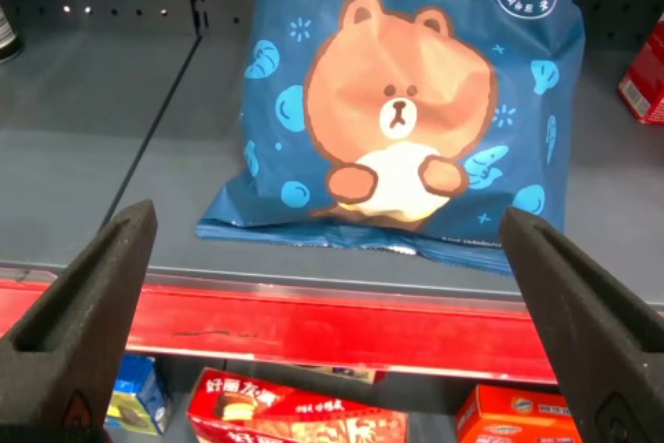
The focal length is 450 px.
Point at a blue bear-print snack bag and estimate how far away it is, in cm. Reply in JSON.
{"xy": [411, 107], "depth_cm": 17.4}
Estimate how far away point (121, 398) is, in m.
0.482
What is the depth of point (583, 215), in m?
0.247
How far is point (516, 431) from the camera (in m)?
0.469
